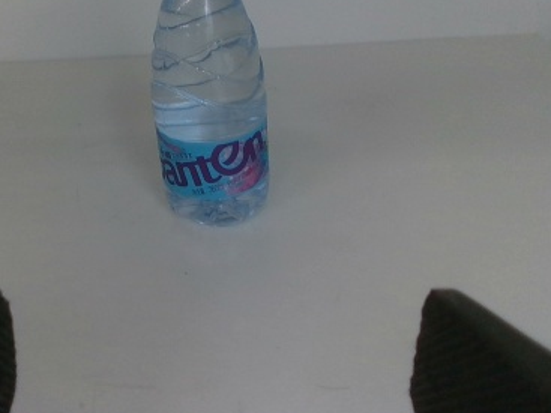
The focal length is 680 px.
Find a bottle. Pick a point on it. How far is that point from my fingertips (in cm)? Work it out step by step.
Where the fingertips would meet: at (218, 334), depth ≈ 11.9 cm
Bottle: at (207, 95), depth ≈ 35.8 cm
Forward = object depth − fingertip depth = 35.8 − 11.9 = 23.9 cm
Right of the fingertips ≈ 0.8 cm
Down from the fingertips ≈ -6.2 cm
Total distance = √(forward² + right² + down²) = √(23.9² + 0.8² + (-6.2)²) = 24.7 cm
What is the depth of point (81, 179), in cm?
47.4
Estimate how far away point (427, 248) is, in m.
0.374
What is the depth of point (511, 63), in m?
0.564
